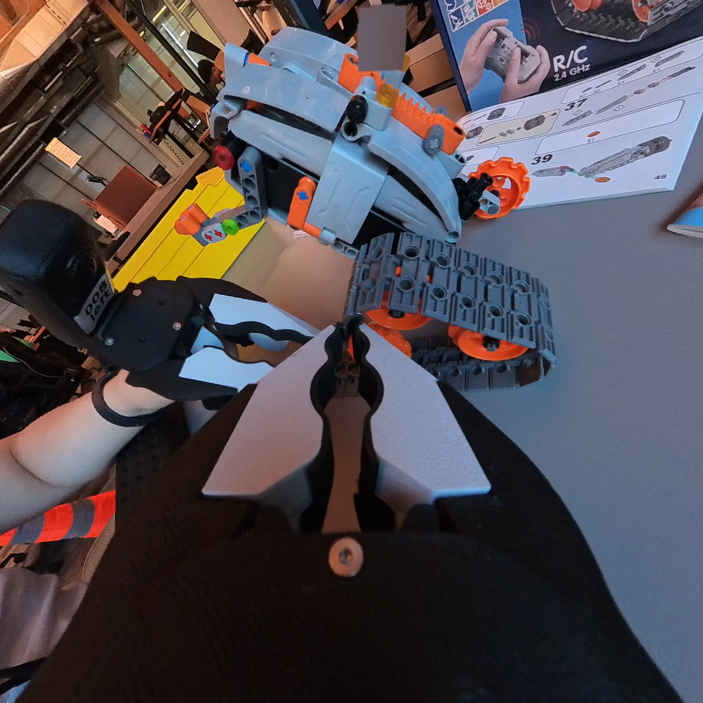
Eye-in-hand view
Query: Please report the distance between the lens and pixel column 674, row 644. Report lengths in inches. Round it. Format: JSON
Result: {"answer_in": 3}
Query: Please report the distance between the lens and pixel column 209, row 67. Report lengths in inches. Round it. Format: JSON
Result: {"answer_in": 111}
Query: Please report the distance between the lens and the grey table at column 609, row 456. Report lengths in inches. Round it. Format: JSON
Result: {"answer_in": 4}
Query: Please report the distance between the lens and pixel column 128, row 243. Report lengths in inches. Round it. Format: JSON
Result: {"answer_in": 53}
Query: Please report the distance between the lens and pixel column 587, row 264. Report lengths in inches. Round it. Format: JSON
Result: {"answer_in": 6}
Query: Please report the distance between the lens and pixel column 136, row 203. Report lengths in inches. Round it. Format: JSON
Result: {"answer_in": 90}
